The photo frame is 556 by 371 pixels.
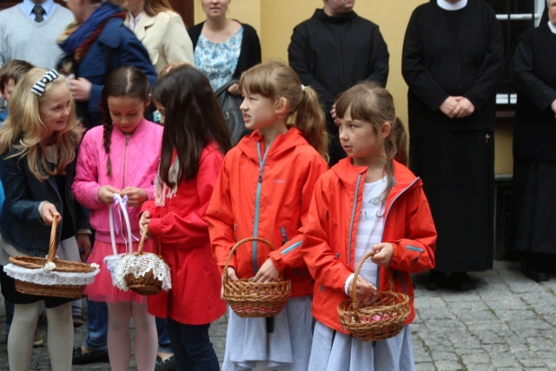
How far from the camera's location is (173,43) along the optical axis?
11280 mm

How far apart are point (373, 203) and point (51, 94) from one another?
86.0 inches

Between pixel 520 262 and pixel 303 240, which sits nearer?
pixel 303 240

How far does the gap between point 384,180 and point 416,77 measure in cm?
563

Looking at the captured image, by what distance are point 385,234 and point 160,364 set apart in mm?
3191

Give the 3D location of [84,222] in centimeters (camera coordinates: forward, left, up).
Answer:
(945, 104, -20)

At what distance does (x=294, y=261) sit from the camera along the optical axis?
770cm

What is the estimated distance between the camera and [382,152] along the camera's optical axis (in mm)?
7613

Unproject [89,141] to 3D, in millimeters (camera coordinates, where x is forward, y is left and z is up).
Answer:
(9228, 983, 232)

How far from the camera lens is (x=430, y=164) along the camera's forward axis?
1325 centimetres

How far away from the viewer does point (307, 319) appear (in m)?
8.08

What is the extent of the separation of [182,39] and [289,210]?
3.64 metres

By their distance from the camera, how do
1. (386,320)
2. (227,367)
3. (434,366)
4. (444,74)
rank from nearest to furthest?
(386,320)
(227,367)
(434,366)
(444,74)

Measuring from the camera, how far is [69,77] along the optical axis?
10.2 m

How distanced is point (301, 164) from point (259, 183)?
21cm

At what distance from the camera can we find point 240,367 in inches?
323

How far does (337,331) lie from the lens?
7436 millimetres

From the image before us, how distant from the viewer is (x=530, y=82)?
13256 mm

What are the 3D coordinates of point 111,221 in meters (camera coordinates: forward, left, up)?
(8.90, 0.84, -0.18)

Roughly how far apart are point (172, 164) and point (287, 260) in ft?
3.80

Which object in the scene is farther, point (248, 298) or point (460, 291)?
point (460, 291)

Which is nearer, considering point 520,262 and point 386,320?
point 386,320

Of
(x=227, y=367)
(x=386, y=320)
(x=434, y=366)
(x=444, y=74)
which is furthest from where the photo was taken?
(x=444, y=74)
